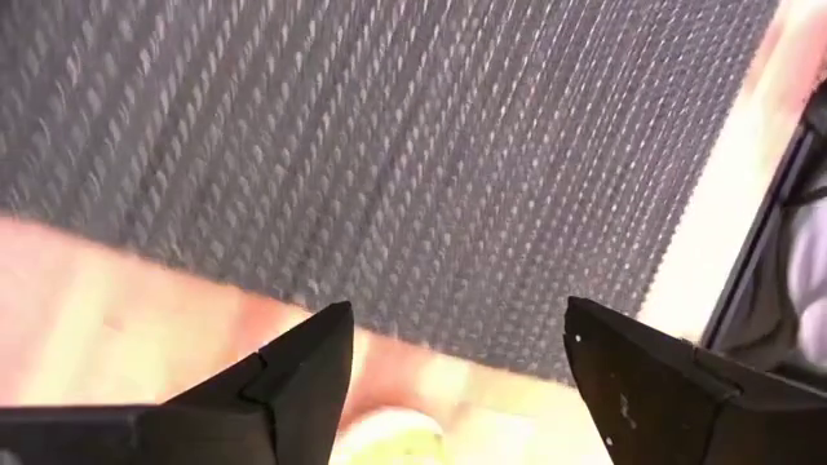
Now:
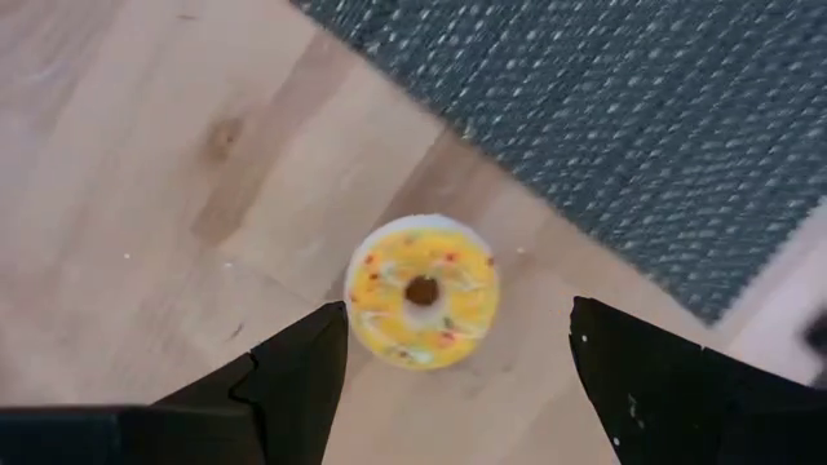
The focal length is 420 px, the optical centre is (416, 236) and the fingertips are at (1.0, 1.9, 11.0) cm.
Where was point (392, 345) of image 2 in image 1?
out of view
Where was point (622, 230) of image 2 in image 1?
[524, 358]
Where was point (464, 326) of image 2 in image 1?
out of view
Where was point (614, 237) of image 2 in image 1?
[520, 364]
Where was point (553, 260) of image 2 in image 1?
[482, 400]
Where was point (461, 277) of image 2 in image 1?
out of view
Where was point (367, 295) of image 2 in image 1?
out of view
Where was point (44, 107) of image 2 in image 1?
out of view
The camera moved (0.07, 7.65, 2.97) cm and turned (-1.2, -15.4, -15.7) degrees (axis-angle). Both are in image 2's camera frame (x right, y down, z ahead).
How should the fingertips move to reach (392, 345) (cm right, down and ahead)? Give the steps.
Match in image 1: out of view, so can't triangulate
Estimated depth ≈ 12.8 cm
Right of the camera = (x − centre x) × depth ÷ focal length = (392 − 416) × 12.8 ÷ 420 = -0.7 cm
Down from the camera = (y − centre y) × depth ÷ focal length = (345 − 236) × 12.8 ÷ 420 = 3.3 cm
From the fingertips = (right, down, depth) − fingertips = (-0.7, 3.3, 12.8) − (1.0, 1.9, 11.0) = (-1.7, 1.4, 1.8) cm
Between the fingers? no
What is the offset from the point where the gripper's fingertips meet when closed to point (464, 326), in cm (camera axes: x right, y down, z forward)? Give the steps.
Match in image 1: out of view, so can't triangulate
Estimated depth ≈ 13.0 cm
Right of the camera = (x − centre x) × depth ÷ focal length = (464 − 416) × 13.0 ÷ 420 = 1.5 cm
Down from the camera = (y − centre y) × depth ÷ focal length = (326 − 236) × 13.0 ÷ 420 = 2.8 cm
From the fingertips = (right, down, depth) − fingertips = (1.5, 2.8, 13.0) − (1.0, 1.9, 11.0) = (0.5, 0.9, 2.0) cm
Between the fingers? no
